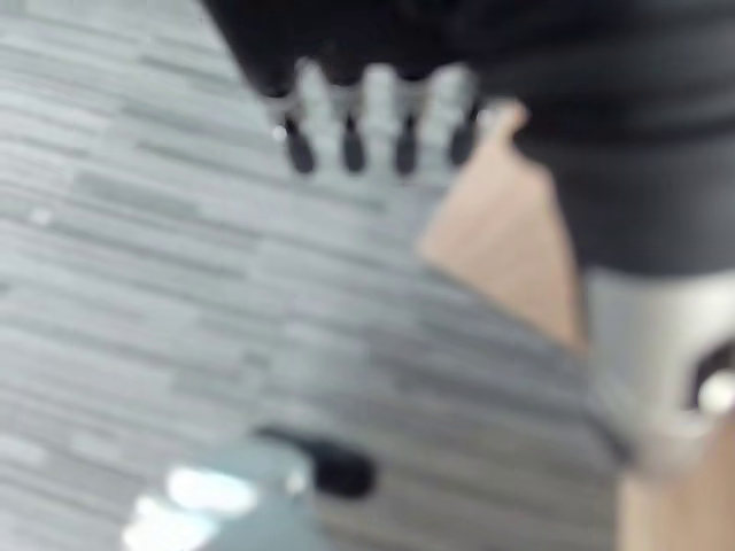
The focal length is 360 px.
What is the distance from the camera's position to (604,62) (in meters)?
0.06

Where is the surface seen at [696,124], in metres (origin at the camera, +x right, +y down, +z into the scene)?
(0.057, -0.030, 0.063)

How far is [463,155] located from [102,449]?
2.119 feet

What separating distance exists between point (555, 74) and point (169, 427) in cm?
62.1

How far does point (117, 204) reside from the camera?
0.60 meters

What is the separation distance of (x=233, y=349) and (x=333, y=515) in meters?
0.28

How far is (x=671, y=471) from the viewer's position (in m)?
0.12

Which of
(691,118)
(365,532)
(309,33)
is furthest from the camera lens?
(365,532)

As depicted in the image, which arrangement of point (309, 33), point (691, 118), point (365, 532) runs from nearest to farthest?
point (691, 118), point (309, 33), point (365, 532)

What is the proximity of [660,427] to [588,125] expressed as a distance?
0.09 m

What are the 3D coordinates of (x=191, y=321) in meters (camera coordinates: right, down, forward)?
(-0.281, 0.039, 0.548)

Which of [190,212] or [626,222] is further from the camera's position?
[190,212]

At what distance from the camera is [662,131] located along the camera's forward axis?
64 millimetres

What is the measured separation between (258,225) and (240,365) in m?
0.23

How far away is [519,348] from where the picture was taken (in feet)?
1.92

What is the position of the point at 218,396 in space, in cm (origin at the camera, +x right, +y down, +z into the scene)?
(-23.1, 14.8, 53.0)

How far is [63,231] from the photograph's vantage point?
579 millimetres

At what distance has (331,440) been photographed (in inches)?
20.57

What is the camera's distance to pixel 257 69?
9.1cm

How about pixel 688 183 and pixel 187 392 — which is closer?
pixel 688 183

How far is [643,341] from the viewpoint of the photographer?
0.09 metres

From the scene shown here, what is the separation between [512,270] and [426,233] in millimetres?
151
